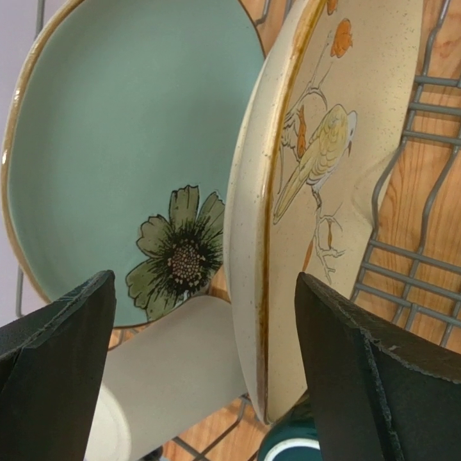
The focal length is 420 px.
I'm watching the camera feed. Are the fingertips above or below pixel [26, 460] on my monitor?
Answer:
above
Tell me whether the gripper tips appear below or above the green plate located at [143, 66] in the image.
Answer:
below
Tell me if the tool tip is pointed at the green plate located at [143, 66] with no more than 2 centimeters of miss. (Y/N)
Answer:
N
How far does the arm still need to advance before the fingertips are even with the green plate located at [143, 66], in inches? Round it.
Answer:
4 inches
